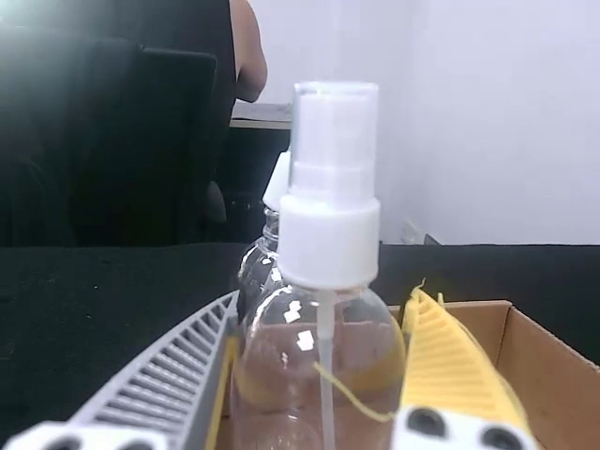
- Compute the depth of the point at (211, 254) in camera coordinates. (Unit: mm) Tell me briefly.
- Estimated at 395 millimeters.
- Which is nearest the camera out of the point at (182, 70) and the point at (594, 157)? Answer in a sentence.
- It's the point at (182, 70).
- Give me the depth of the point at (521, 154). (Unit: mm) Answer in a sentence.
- The depth is 946 millimeters.
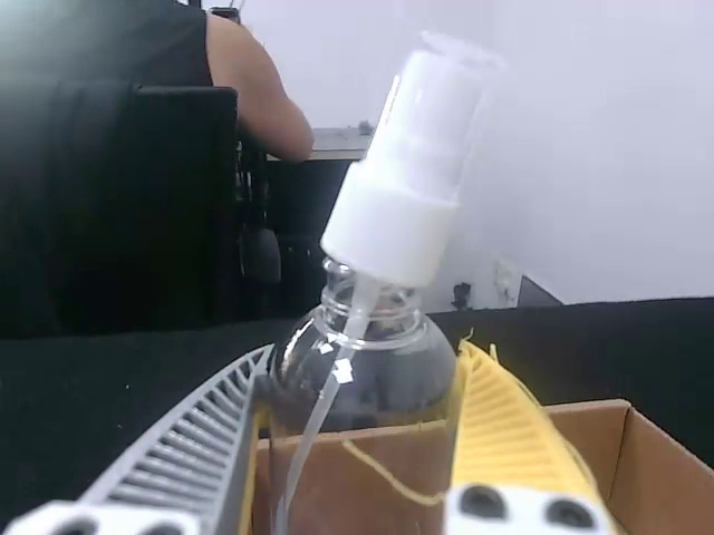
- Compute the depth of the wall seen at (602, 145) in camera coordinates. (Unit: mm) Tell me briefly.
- Estimated at 985 millimeters.
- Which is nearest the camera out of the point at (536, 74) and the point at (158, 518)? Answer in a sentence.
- It's the point at (158, 518).
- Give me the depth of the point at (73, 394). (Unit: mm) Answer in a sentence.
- The depth is 318 millimeters.
